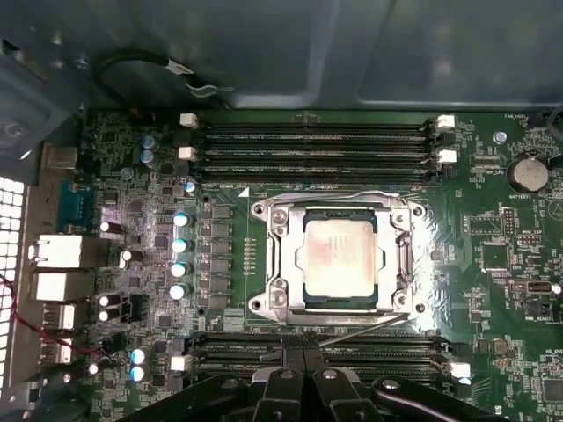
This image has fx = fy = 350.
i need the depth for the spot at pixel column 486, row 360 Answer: 19.6 cm.
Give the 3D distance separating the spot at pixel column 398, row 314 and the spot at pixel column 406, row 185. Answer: 7.5 cm.
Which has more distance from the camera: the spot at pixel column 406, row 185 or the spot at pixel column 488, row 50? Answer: The spot at pixel column 406, row 185.
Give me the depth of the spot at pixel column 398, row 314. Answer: 19.6 cm.
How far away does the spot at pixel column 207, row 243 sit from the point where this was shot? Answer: 20.6 cm.
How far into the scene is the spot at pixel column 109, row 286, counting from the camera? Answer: 20.4 cm.
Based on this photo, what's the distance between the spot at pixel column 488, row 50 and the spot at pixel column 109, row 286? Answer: 23.2 cm.
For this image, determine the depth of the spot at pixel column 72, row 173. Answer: 20.6 cm.
